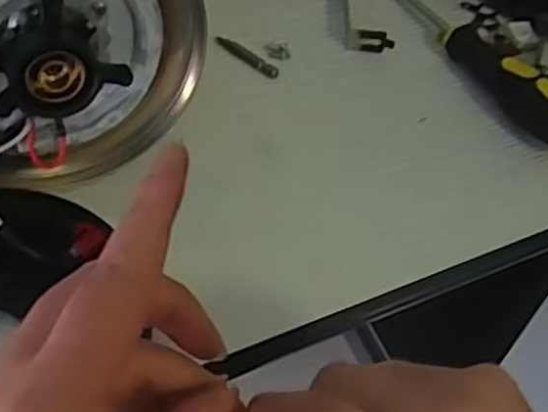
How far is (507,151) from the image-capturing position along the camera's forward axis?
0.40 m

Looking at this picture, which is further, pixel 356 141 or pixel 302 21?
pixel 302 21

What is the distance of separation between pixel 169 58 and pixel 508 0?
25.2cm

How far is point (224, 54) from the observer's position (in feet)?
1.38

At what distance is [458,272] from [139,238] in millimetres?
216

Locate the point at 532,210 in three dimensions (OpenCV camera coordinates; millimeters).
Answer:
(138, 3, 368)

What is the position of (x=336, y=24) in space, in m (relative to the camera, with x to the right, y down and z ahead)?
(0.041, -0.117, 0.448)

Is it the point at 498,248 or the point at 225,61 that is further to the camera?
the point at 225,61

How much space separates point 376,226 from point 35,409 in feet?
0.77

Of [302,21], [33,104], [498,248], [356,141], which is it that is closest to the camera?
[33,104]

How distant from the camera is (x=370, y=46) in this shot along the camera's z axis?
43.6 cm

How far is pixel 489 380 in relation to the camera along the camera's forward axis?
7.83 inches

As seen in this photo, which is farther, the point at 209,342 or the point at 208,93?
the point at 208,93

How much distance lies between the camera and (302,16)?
1.482 feet

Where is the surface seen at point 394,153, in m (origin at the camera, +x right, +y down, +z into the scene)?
(0.069, -0.030, 0.395)

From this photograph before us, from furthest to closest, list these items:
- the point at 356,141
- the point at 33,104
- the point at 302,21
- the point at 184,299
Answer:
the point at 302,21 → the point at 356,141 → the point at 33,104 → the point at 184,299

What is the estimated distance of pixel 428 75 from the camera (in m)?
0.43

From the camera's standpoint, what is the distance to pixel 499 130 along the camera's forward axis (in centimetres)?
40.4

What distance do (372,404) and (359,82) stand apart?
0.27 metres

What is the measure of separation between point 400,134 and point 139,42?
0.16 m

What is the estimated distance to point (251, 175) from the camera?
14.85 inches

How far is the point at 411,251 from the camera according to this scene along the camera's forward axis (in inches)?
13.91
